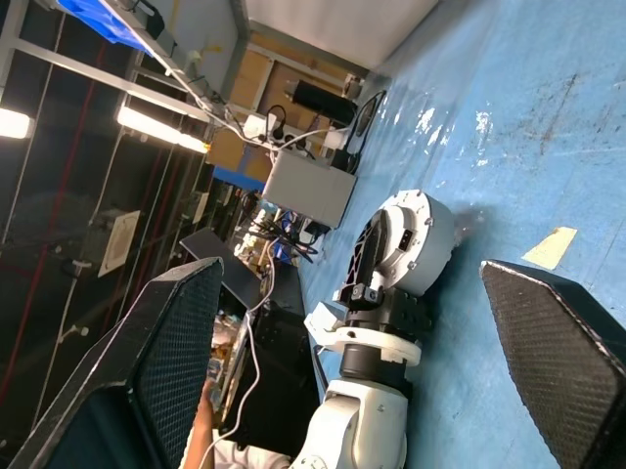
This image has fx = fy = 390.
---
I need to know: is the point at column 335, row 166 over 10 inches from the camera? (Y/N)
Y

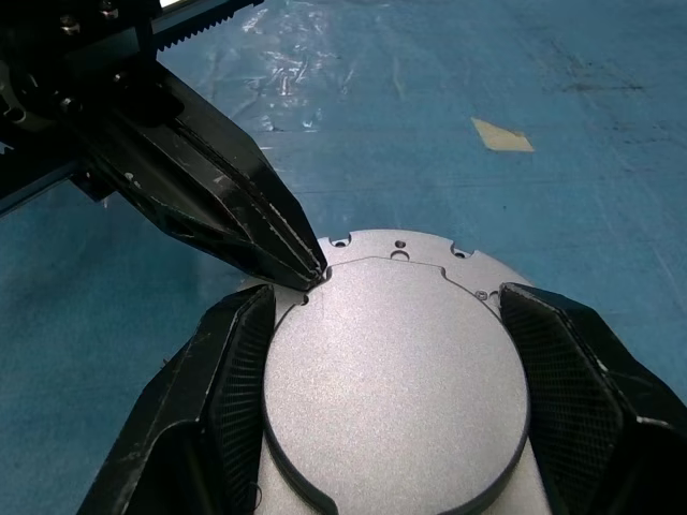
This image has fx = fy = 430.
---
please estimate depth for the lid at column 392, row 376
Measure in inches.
3.2

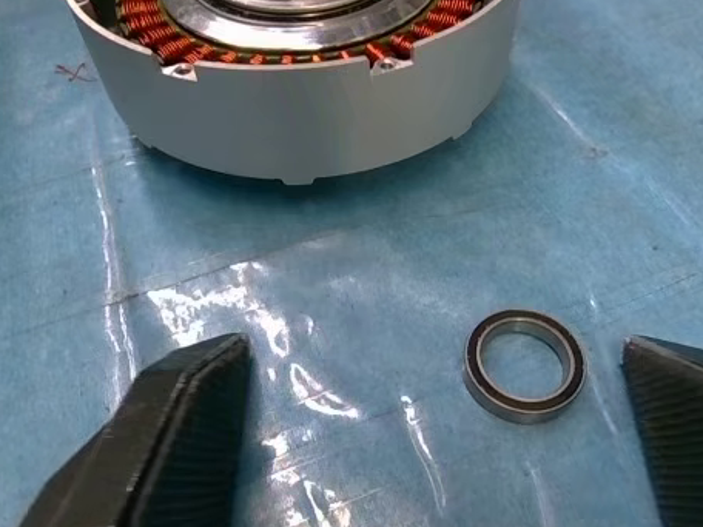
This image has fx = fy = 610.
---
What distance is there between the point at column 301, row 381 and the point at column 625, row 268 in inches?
2.6

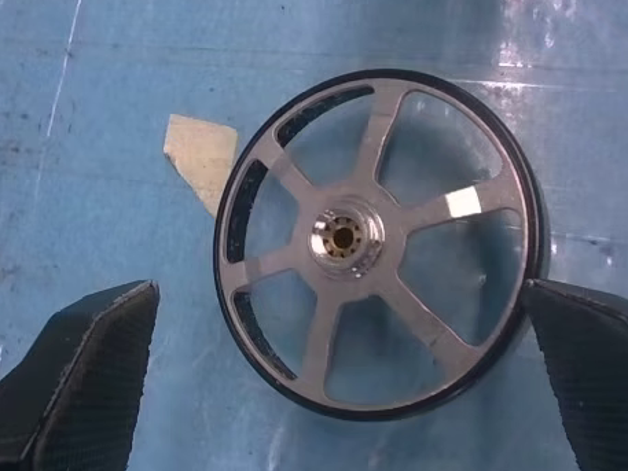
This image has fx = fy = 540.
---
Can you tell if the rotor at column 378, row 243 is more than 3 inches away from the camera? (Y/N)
Y

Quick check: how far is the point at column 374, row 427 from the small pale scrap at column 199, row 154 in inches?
3.9

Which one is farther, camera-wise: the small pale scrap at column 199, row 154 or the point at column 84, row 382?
small pale scrap at column 199, row 154

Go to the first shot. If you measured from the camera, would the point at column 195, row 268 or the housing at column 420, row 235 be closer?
point at column 195, row 268

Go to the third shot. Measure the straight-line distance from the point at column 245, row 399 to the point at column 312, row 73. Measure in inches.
2.2

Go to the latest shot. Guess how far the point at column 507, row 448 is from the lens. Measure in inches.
5.6

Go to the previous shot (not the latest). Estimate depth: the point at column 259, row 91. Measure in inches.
4.1

